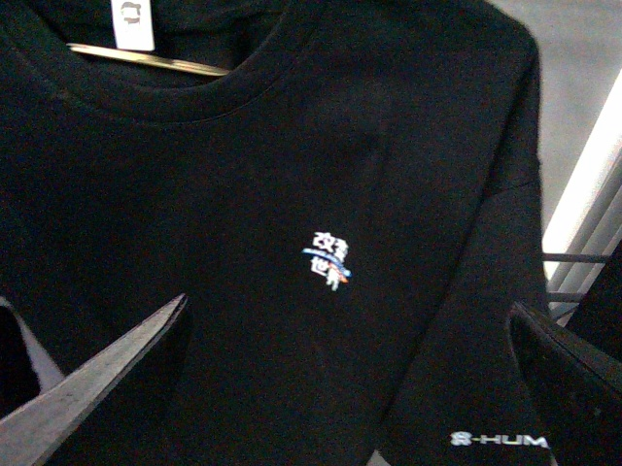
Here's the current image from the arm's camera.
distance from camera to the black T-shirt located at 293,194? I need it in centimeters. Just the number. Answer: 24.1
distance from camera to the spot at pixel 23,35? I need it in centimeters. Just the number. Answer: 19.5
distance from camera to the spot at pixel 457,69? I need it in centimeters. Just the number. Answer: 21.5
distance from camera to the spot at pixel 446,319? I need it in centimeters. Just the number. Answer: 27.0
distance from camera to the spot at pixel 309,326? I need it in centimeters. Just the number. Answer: 29.9
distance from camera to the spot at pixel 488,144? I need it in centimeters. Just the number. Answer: 22.4
